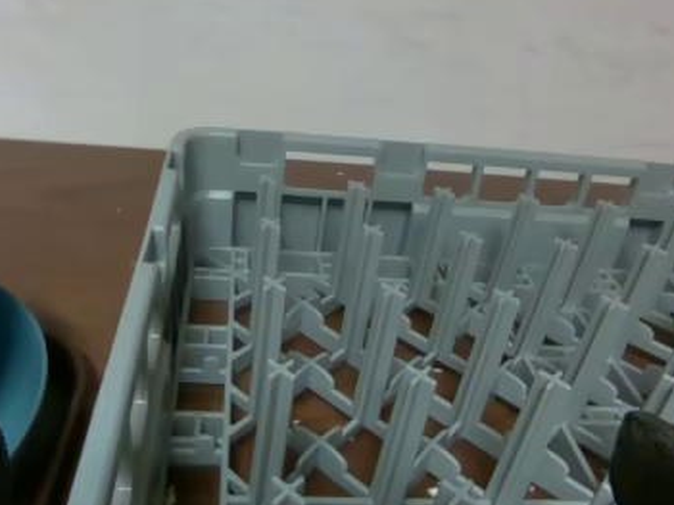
Which has the lower depth value, the surface at (x=519, y=31) or the surface at (x=150, y=319)? Tell me briefly. -> The surface at (x=150, y=319) is the nearer one.
